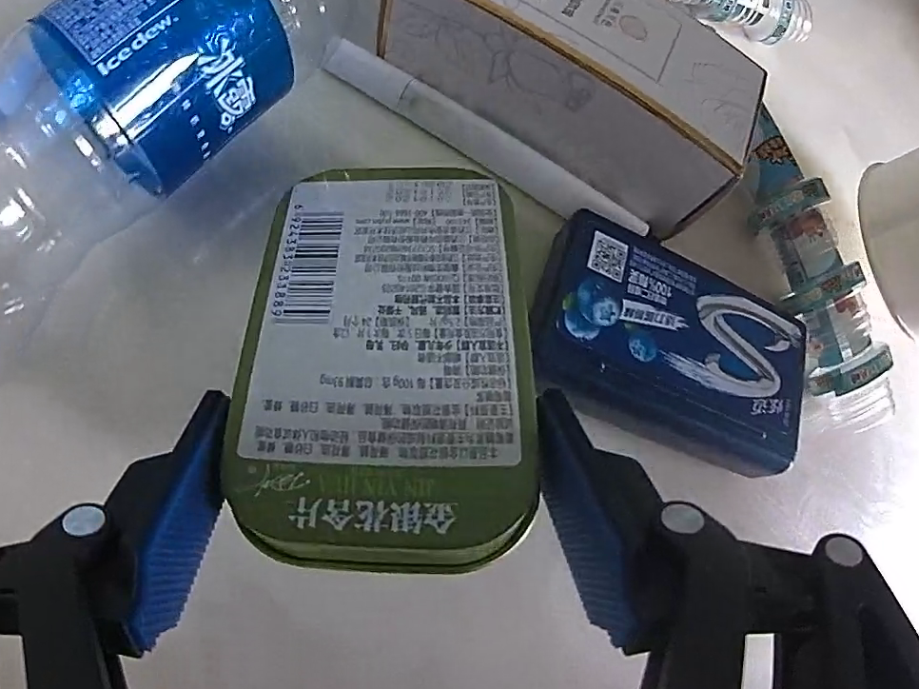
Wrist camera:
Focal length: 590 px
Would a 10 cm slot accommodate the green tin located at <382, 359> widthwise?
Yes
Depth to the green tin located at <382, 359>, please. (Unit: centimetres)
9.8 cm from the camera.
